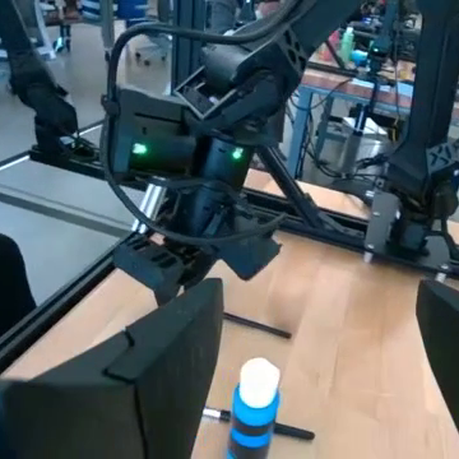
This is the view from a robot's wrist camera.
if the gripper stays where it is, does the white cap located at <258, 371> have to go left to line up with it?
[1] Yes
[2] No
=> [2]
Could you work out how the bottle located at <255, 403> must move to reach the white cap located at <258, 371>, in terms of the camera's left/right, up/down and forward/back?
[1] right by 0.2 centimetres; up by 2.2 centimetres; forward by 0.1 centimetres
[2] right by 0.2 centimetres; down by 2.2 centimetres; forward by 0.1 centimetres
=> [1]
